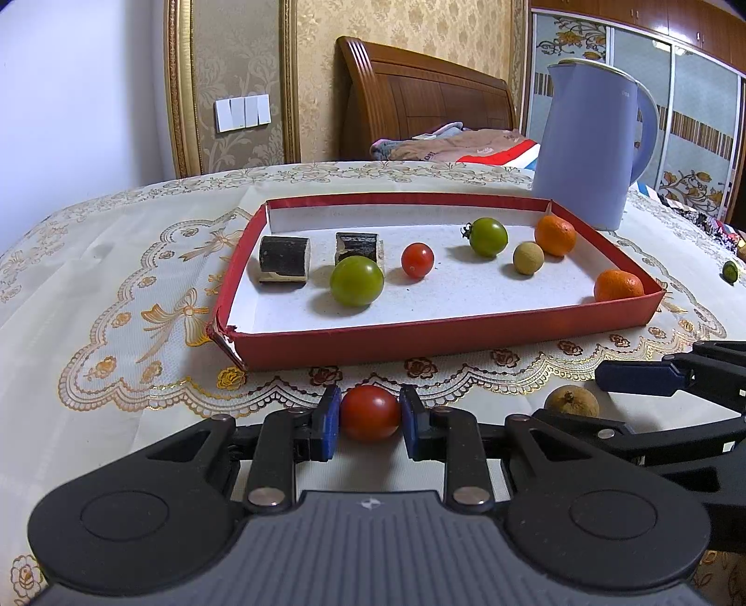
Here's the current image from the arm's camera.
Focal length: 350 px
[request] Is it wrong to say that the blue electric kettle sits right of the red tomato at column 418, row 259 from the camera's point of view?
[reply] No.
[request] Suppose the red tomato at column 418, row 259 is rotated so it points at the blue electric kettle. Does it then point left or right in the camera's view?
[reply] Right.
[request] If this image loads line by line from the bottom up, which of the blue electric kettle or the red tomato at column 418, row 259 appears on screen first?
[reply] The red tomato.
